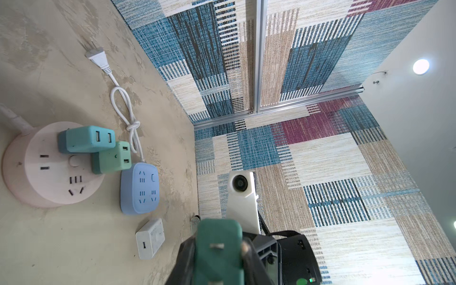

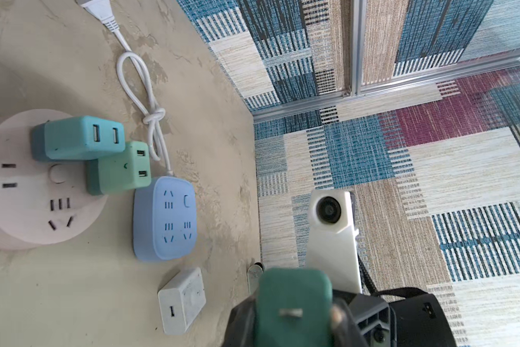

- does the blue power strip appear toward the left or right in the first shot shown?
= left
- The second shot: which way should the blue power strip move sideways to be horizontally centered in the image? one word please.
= right
